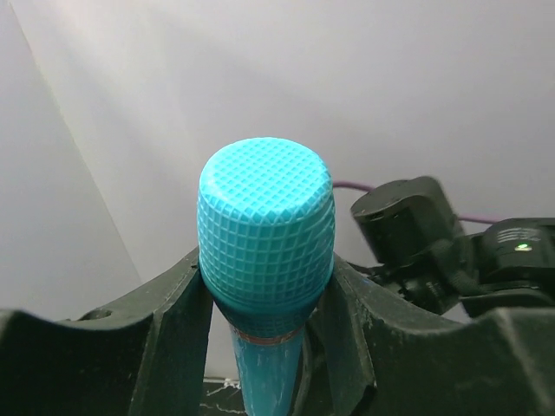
Q: Could you work out the distance between the surface at (275, 302) and the microphone at (266, 225)? Tell me briefly.
A: Approximately 2.8 centimetres.
Q: Give me the range from the camera to the surface at (233, 100). Tell me briefly.
A: Maybe 46.9 centimetres.
Q: Estimate, in the real 3D scene, the distance from the surface at (233, 100) to the surface at (255, 325). Tell me briefly.
A: Best guess: 40.9 centimetres.
